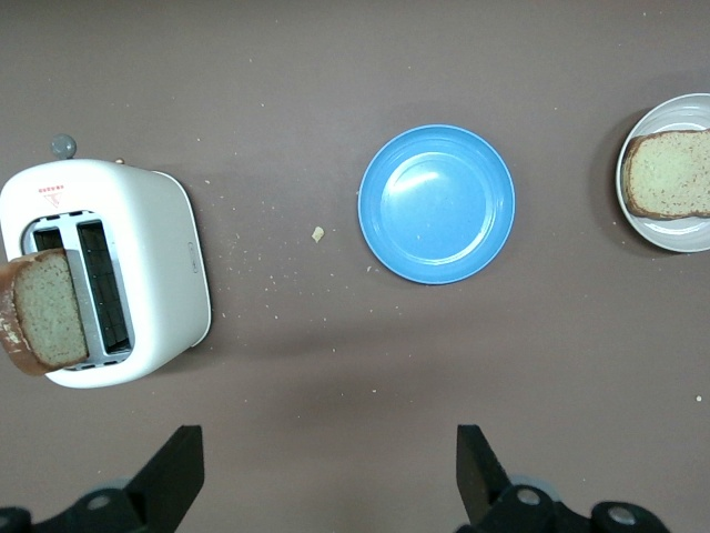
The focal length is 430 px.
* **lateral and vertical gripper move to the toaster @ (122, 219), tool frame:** Left by 21.3 centimeters, up by 9.0 centimeters.
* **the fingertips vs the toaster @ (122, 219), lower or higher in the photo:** Lower.
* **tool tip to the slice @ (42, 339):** 32.4 centimeters.
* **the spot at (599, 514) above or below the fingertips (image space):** Below.
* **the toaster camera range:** 40.3 centimeters.
